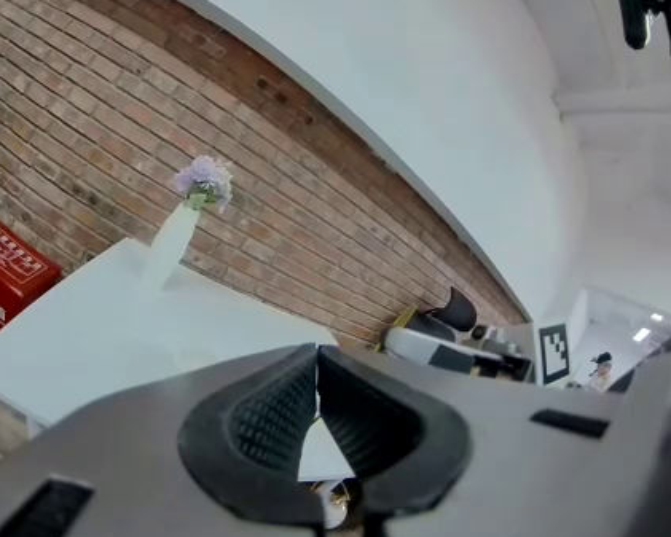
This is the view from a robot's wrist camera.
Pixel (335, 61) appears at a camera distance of 54.0 cm.
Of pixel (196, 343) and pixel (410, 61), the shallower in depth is pixel (196, 343).
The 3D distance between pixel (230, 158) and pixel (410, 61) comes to 70.9 cm.
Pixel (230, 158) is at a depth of 64.6 cm.
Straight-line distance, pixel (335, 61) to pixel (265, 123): 29.0 cm.
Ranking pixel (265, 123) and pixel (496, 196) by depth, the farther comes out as pixel (496, 196).
